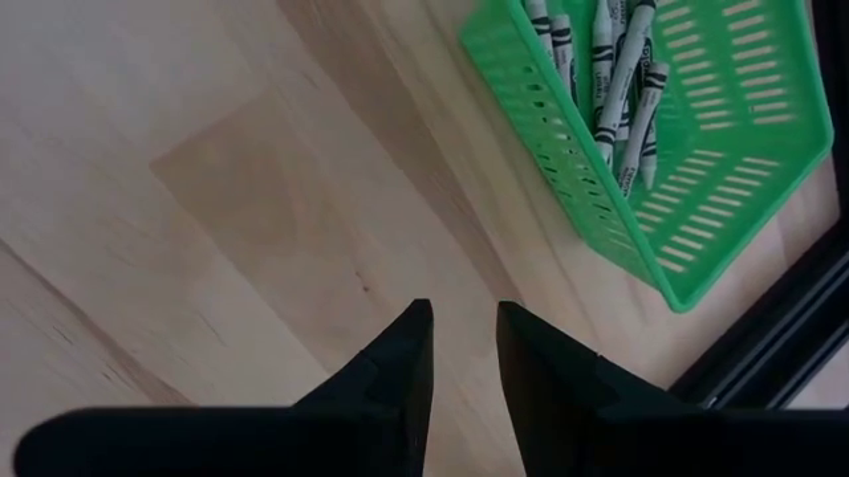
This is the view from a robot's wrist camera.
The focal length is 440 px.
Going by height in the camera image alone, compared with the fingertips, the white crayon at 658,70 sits higher.
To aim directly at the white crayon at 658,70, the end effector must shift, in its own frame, up.
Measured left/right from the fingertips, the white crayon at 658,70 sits 0.09 m to the right.
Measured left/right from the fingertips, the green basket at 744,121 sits 0.14 m to the right.
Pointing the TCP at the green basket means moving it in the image up.
